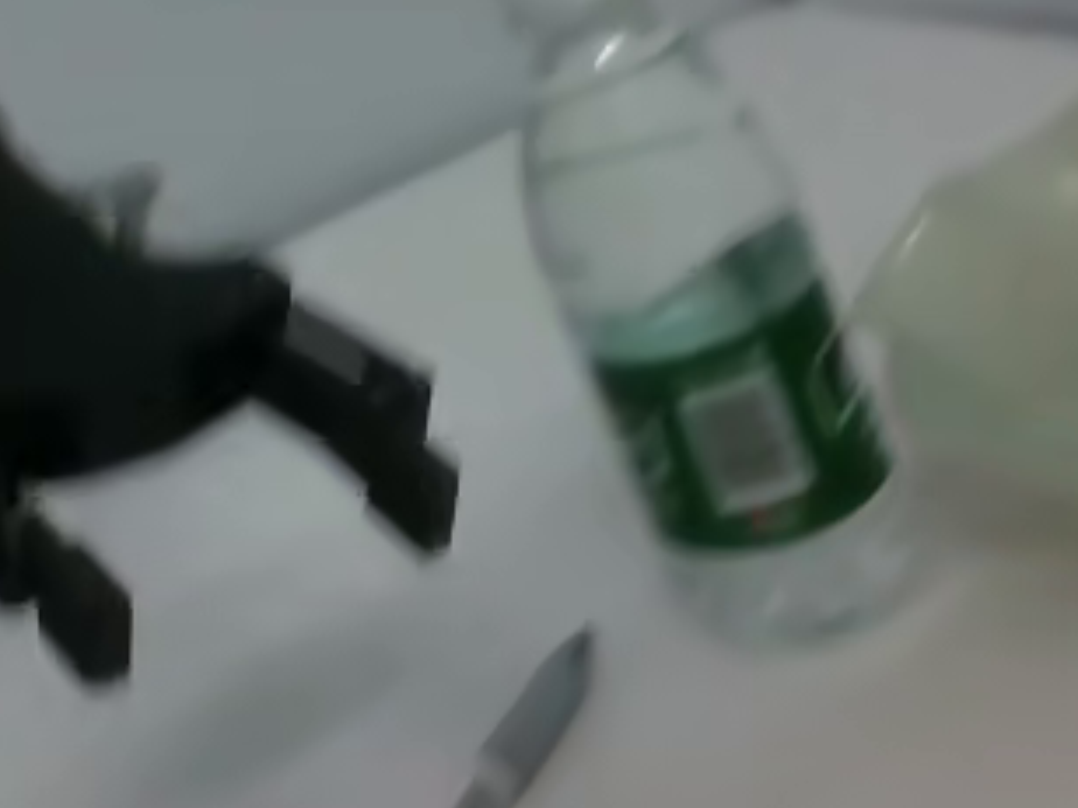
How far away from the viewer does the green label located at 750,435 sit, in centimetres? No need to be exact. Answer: The depth is 47 cm.
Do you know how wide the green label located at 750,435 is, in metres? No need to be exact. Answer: The green label located at 750,435: about 0.05 m.
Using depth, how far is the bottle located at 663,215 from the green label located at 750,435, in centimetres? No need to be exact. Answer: Looks like 5 cm.
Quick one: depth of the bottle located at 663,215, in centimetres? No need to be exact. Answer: Close to 46 cm.
